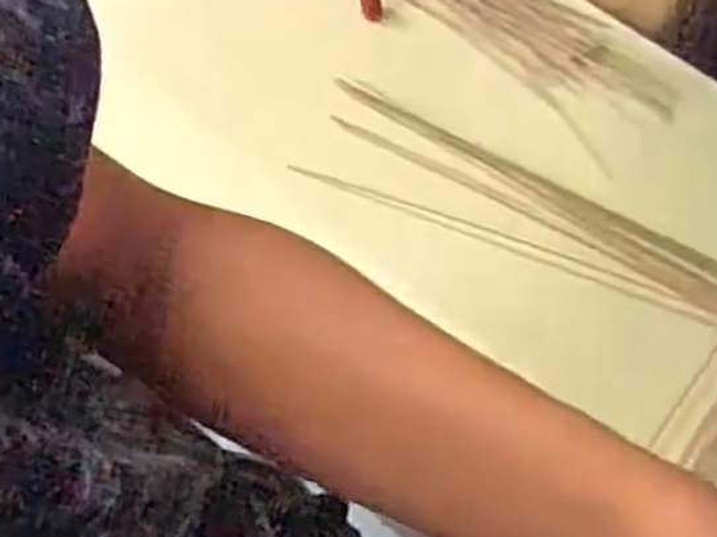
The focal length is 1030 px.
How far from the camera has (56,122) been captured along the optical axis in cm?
31.6

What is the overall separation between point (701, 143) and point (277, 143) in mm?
327

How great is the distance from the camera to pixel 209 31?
871 millimetres

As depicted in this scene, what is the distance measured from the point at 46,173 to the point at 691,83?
61.0 cm

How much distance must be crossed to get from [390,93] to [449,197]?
11.0 centimetres

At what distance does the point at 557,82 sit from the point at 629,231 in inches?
5.67

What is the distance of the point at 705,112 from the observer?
78.0cm

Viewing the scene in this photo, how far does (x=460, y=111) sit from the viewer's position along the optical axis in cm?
80.9

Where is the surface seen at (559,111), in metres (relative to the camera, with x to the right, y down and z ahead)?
(0.158, -0.124, 0.800)

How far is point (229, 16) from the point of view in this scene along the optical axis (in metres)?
0.879

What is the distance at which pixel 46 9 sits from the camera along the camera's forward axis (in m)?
0.322

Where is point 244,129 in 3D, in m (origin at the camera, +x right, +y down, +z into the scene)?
(-0.089, -0.109, 0.816)

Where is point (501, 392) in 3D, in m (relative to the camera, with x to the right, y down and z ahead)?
(0.044, 0.038, 0.317)

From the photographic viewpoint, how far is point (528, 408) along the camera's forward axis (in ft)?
1.013

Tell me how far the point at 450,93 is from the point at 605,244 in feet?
0.588

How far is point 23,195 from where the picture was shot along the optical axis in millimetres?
304

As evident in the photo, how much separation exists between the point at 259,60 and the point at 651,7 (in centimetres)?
32.4

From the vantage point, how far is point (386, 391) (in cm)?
32.1
